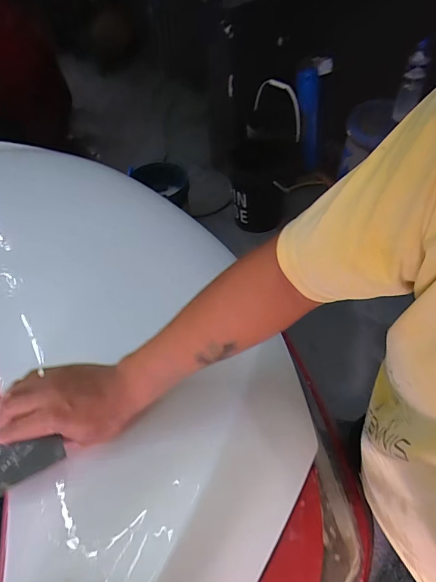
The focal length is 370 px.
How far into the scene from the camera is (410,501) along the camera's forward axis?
392 mm

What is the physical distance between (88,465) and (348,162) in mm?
1686

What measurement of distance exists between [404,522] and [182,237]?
3.806 ft

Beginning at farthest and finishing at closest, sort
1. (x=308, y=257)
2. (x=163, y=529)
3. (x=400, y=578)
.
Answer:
(x=400, y=578), (x=163, y=529), (x=308, y=257)

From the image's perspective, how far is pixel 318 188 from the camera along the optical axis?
91.41 inches

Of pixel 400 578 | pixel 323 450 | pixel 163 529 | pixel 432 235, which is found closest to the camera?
pixel 432 235

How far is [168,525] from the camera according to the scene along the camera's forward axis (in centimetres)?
40.1

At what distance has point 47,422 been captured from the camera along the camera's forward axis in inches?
15.08

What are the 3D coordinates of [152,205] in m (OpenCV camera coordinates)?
(-0.222, -0.289, 1.266)

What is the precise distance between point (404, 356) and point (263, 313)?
141mm

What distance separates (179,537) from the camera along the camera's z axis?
39.3 cm

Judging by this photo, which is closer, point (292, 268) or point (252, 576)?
point (292, 268)

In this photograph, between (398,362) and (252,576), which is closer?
(398,362)

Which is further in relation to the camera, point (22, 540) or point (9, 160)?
point (9, 160)

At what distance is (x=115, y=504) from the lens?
0.40 meters

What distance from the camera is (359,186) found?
31.7 cm

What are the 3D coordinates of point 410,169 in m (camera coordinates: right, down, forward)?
(0.136, -0.085, 0.267)

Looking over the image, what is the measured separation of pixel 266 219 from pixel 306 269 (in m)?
1.77

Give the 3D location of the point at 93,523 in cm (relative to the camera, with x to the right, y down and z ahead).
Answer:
(-13.0, 24.4, 38.1)

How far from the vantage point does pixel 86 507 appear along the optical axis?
387 mm

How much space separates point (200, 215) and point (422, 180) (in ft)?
6.30

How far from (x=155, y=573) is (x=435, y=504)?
0.28 meters

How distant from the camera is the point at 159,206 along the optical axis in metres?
1.28
